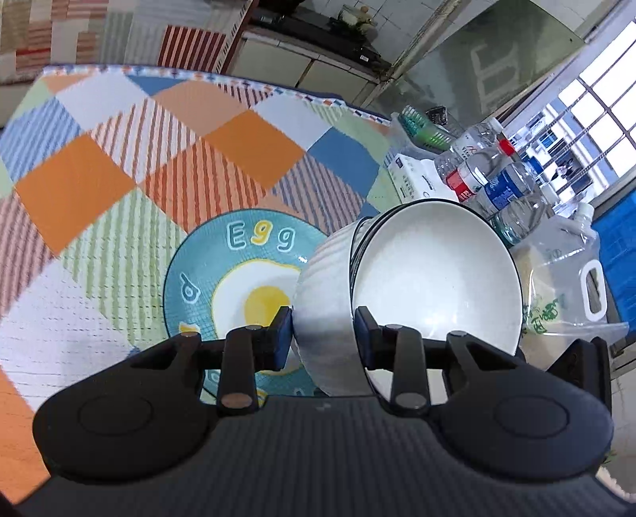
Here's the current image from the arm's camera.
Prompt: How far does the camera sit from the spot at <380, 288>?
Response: Roughly 174mm from the viewpoint.

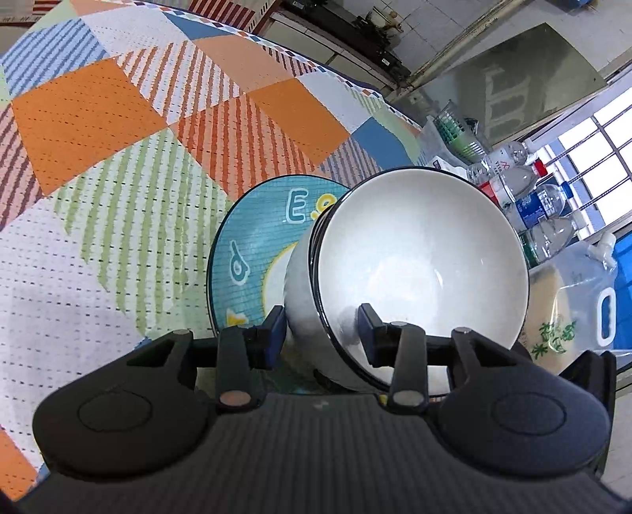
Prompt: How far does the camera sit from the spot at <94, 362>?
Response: Roughly 122mm from the viewpoint.

